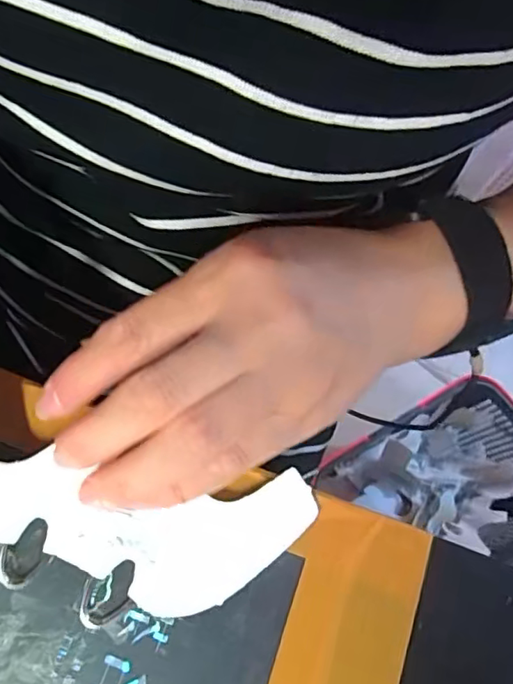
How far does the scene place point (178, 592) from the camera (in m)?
0.182

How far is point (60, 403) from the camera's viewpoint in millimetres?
180

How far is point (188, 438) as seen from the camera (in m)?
0.157

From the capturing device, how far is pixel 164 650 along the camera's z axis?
0.177 meters

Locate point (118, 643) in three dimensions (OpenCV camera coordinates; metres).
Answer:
(-0.047, 0.102, 0.175)

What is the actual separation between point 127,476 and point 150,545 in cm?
4.1

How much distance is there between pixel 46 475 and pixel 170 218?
0.143 m

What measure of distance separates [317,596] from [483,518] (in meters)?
0.761

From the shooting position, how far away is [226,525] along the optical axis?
0.193m

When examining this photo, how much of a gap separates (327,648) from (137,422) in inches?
4.15

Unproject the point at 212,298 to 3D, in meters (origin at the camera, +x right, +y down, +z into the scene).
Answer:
(-0.015, -0.013, 0.176)

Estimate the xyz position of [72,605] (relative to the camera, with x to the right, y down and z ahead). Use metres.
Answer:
(-0.064, 0.091, 0.177)

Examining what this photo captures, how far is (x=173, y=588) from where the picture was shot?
182 millimetres

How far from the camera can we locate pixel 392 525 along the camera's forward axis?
0.685 feet

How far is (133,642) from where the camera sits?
17.7 cm

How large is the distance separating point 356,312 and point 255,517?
0.262 ft

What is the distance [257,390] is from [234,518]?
56 mm

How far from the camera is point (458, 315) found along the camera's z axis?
9.07 inches

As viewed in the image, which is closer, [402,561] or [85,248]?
[402,561]
